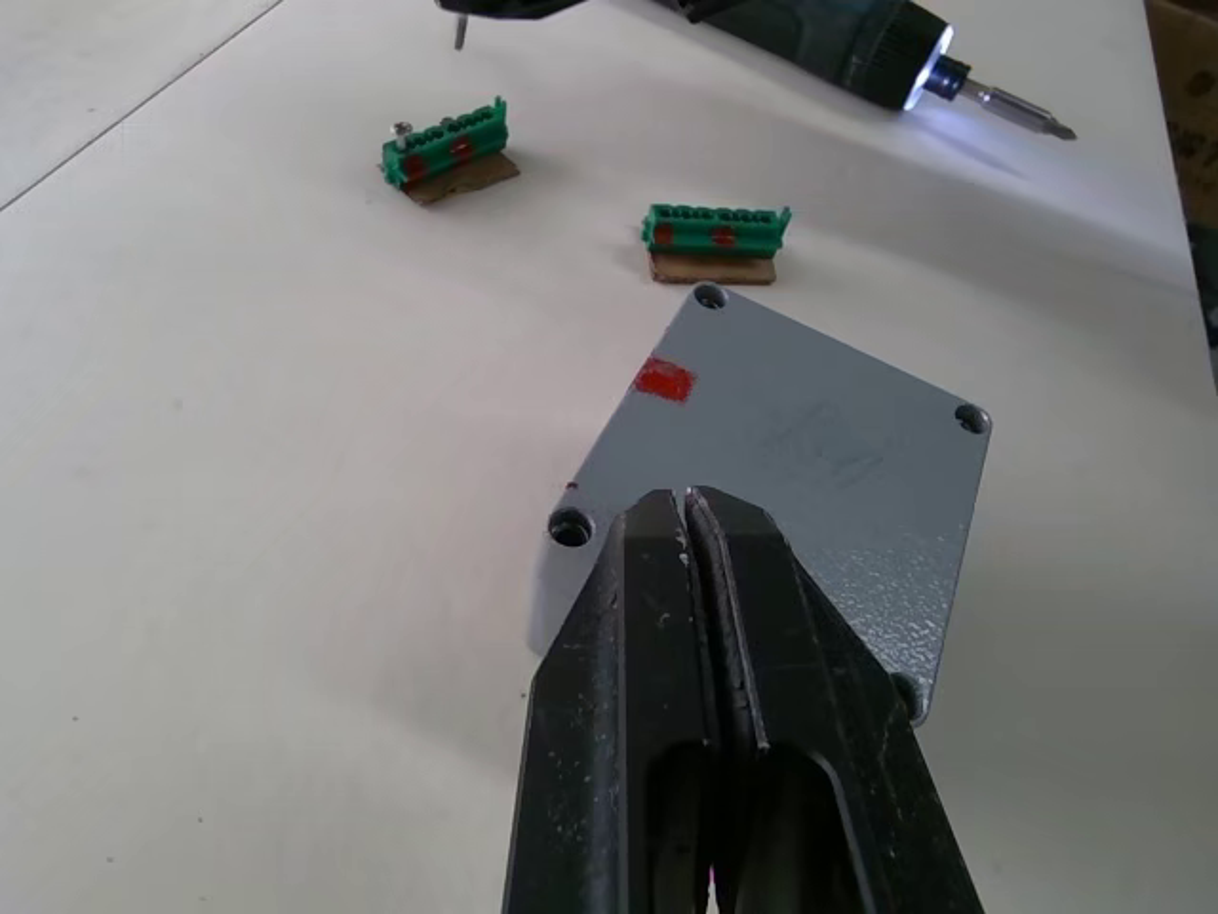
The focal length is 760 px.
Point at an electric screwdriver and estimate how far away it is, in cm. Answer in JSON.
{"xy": [819, 39], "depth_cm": 31.9}
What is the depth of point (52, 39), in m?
0.27
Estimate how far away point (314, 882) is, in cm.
14.5
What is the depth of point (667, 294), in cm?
24.9
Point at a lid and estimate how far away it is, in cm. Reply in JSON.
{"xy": [800, 438], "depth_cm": 14.6}
